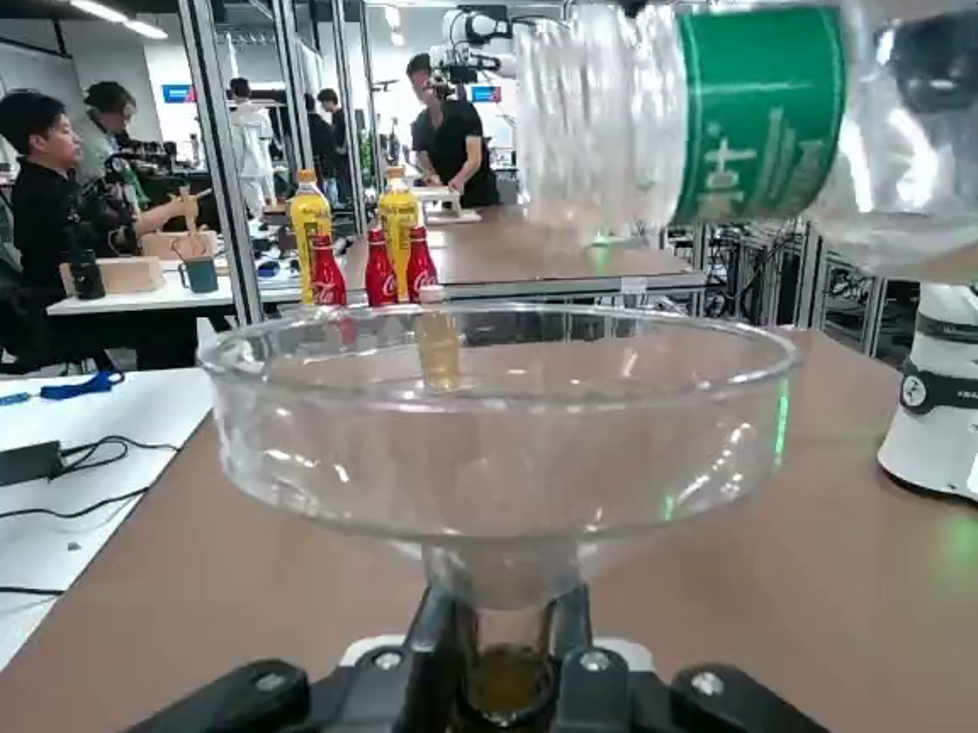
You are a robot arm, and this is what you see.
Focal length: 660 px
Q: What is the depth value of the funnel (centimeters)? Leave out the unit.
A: 10.1
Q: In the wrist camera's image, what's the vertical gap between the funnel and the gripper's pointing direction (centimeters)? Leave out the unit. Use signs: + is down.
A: -5.0
